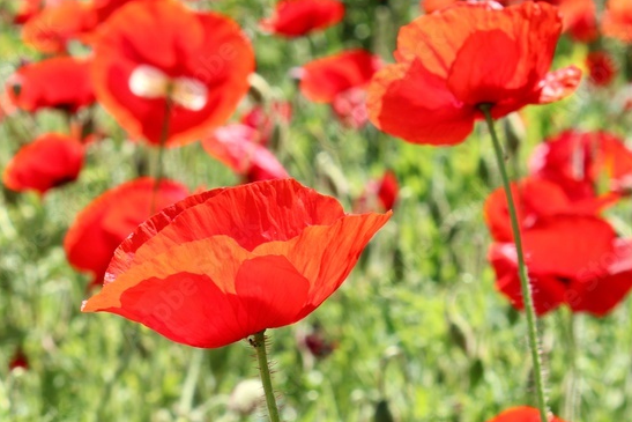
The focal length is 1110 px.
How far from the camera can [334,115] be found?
3551 mm

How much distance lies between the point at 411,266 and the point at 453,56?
1.62 metres

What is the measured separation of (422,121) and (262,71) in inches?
159

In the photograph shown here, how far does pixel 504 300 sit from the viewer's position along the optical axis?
2628 millimetres

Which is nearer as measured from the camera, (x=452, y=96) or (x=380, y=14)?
(x=452, y=96)

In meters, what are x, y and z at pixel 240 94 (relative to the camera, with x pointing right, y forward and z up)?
(-0.13, 1.89, 0.20)

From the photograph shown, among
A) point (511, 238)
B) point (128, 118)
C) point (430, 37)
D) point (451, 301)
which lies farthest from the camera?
point (451, 301)

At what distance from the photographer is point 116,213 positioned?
69.3 inches

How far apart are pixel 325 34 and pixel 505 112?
12.3 feet

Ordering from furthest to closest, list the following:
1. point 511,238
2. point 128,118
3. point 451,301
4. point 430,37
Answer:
1. point 451,301
2. point 128,118
3. point 511,238
4. point 430,37

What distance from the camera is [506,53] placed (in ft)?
3.88

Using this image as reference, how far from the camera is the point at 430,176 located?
3.57 meters

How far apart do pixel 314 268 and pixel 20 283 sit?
1877 mm

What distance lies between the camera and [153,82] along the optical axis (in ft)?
6.25

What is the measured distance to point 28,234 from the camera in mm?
2484

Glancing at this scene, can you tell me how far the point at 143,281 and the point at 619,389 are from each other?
1.84 m

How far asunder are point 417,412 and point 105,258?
2.34 ft

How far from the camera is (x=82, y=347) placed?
2572mm

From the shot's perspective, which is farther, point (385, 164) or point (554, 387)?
point (385, 164)

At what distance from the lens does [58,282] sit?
279cm

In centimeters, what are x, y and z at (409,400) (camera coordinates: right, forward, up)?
(20, 231, -40)

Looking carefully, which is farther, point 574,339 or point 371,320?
point 371,320

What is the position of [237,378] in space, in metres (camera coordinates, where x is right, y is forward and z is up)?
(-0.19, 2.61, -0.40)
